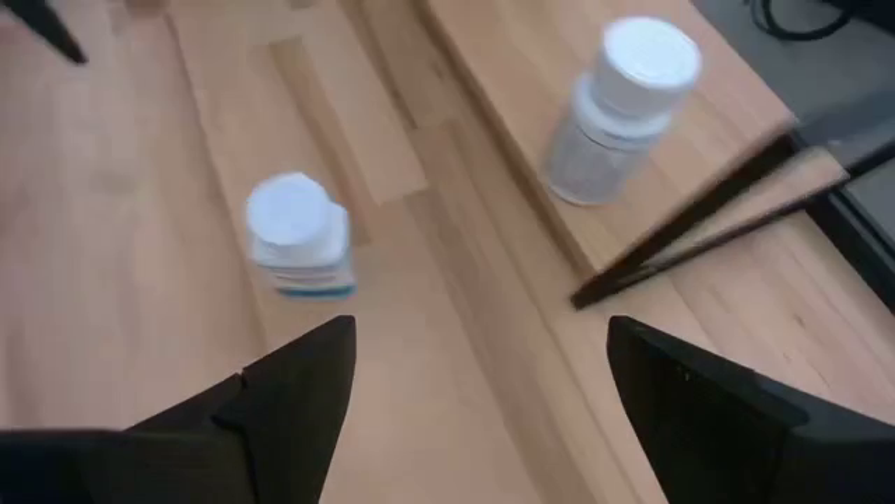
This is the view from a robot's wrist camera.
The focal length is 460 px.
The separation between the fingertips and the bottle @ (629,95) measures 14.8 centimetres.
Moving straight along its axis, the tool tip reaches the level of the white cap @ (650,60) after 12.0 centimetres.
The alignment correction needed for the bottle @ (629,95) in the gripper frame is 7.2 centimetres right and 5.1 centimetres up.
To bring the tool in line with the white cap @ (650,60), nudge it right.
